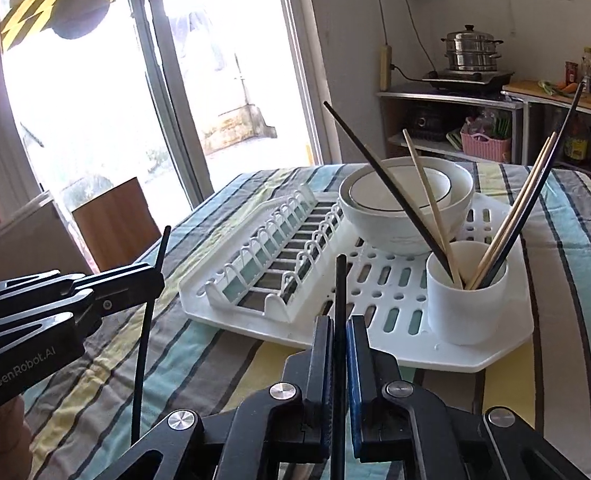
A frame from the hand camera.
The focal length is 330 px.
The depth of the point at (x=242, y=5) is 254.7 centimeters.
From the lens, the point at (x=514, y=281) is about 26.2 centimeters away.
Measured in 3D, the distance from the point at (x=570, y=23) to the point at (x=514, y=281) is 151.5 centimeters.
The point at (x=570, y=23) sits 80.7 centimeters from the camera.
Measured from the camera, the point at (x=507, y=27) is 109.2 centimeters away.
Relative to the camera, the point at (x=261, y=83) sits at a depth of 248.1 centimeters.
The point at (x=466, y=93) has a depth from the camera of 110.3 centimeters.
